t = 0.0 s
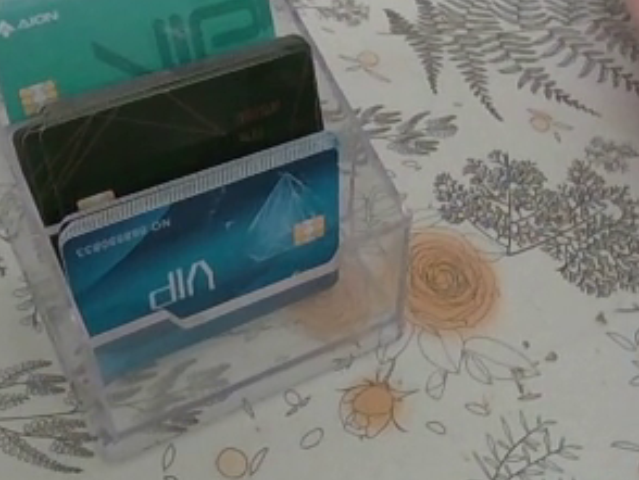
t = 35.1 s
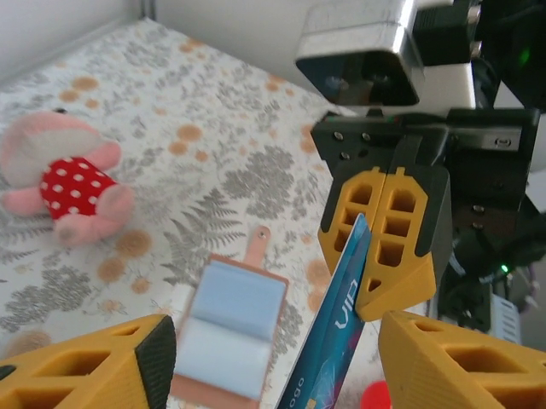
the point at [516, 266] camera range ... 0.40 meters
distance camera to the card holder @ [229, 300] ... 0.38 meters
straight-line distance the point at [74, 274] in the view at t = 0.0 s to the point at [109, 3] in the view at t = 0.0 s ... 0.08 meters
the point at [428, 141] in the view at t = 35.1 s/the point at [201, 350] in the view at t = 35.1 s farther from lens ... the point at [201, 350] in the view at t = 35.1 s
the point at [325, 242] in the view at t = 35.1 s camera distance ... 0.16 meters
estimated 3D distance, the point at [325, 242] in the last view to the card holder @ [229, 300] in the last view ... 0.24 meters
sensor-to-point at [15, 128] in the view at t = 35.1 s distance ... 0.38 meters
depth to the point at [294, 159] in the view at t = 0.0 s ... 0.25 meters
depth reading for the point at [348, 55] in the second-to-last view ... 0.35 meters
